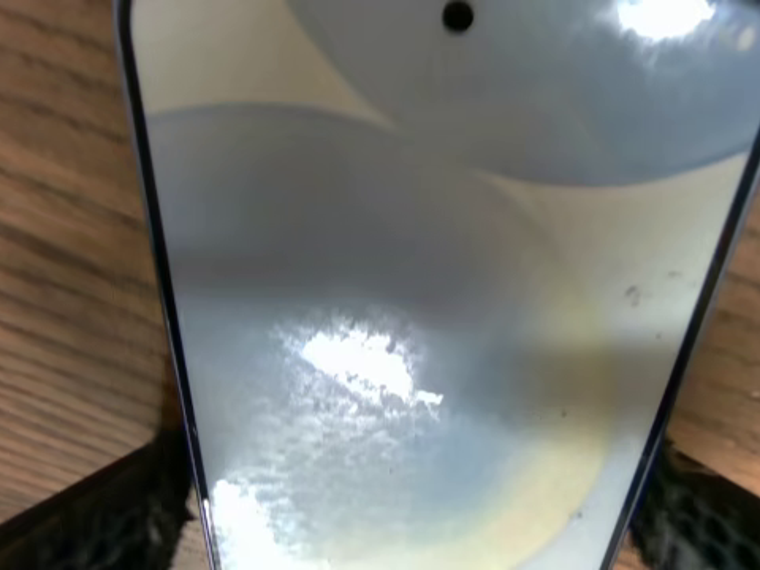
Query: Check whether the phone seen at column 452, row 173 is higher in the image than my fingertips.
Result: Yes
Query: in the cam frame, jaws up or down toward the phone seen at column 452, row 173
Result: Up
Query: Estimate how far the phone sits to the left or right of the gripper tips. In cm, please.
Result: Right: 0.5 centimeters
